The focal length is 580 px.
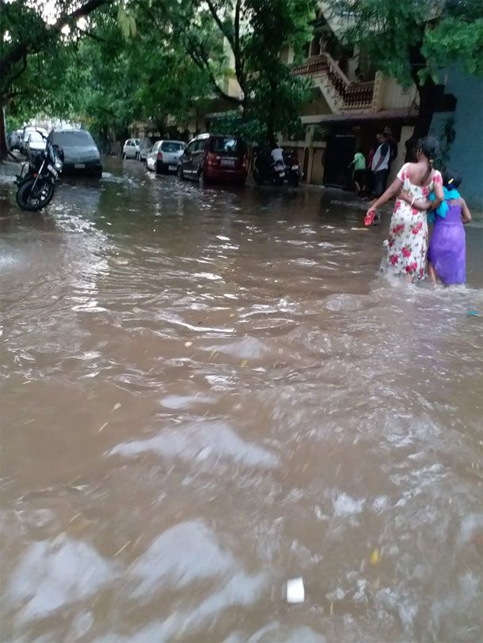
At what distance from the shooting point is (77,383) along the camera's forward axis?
3615 mm

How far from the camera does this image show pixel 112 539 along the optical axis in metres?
2.30

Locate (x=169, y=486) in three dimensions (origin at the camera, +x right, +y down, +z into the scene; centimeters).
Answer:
(-33, 75, 266)

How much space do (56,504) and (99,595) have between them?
0.57m

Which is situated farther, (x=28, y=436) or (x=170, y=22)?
(x=170, y=22)

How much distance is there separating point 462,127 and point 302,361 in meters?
13.4

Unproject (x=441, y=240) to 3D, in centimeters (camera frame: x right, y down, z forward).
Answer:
(205, -83, 600)

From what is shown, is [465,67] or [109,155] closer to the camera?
[465,67]

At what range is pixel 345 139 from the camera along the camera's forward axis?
837 inches

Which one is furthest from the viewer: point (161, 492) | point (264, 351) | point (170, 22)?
point (170, 22)

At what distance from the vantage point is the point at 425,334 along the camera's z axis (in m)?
4.82

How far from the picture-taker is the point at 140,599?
2.03m

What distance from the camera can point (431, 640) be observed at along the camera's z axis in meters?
1.90

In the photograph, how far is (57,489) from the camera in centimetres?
258

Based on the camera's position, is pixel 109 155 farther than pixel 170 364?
Yes

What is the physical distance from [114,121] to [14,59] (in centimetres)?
3054

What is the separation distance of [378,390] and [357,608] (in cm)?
185

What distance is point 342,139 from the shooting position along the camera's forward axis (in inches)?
843

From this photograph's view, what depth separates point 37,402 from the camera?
335 centimetres

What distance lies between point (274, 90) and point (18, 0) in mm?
10160

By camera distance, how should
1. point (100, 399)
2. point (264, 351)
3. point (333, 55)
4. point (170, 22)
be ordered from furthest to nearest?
point (333, 55), point (170, 22), point (264, 351), point (100, 399)

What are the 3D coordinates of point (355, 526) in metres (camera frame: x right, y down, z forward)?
(0.47, 0.85, 2.42)

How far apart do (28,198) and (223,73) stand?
18262 millimetres
